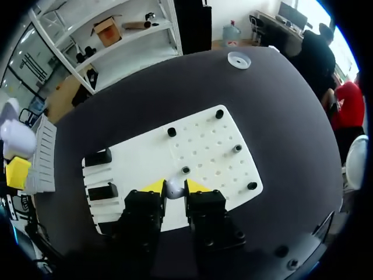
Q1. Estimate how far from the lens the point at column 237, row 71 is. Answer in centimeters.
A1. 23.6 centimetres

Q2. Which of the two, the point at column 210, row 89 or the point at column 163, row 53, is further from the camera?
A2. The point at column 163, row 53

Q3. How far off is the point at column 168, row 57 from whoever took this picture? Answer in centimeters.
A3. 119.2 centimetres

